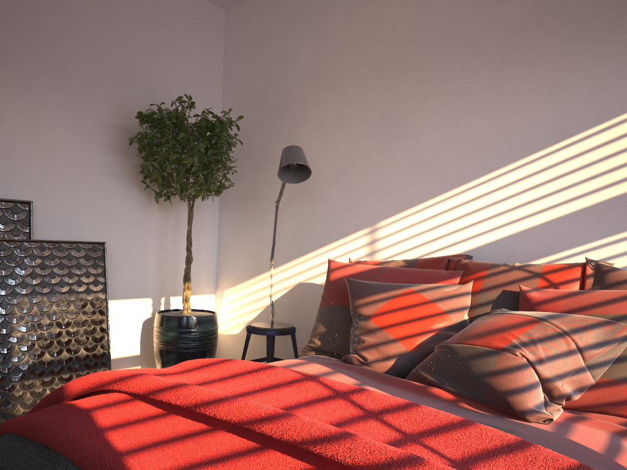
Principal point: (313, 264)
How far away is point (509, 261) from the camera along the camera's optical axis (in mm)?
2901

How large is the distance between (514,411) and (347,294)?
1188mm

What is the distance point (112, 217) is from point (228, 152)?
0.92 metres

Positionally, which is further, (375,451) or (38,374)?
(38,374)

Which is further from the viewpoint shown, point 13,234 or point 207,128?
point 207,128

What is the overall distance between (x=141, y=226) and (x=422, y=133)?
205 cm

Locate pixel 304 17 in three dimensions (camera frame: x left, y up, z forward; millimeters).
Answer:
(62, 1742, 3816)

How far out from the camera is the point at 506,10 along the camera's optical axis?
114 inches

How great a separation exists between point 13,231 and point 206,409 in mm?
2342

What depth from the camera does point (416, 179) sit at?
10.7 ft

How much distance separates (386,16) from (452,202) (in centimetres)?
127

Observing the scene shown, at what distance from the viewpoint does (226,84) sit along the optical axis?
14.2 feet

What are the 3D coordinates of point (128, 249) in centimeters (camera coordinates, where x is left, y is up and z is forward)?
(130, 10, 380)

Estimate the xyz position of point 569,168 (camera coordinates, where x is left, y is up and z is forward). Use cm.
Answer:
(-128, 48, 271)

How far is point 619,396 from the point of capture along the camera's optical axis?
1822 mm

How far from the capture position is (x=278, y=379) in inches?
67.1

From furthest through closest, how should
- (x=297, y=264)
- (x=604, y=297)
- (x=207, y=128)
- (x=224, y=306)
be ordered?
(x=224, y=306), (x=297, y=264), (x=207, y=128), (x=604, y=297)

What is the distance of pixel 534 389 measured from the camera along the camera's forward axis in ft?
5.75

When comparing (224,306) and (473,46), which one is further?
(224,306)

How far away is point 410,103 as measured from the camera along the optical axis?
10.8 feet

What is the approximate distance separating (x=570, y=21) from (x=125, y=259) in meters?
3.05

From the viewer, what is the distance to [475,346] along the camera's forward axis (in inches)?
76.6

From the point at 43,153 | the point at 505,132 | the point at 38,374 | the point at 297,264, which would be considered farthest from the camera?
the point at 297,264
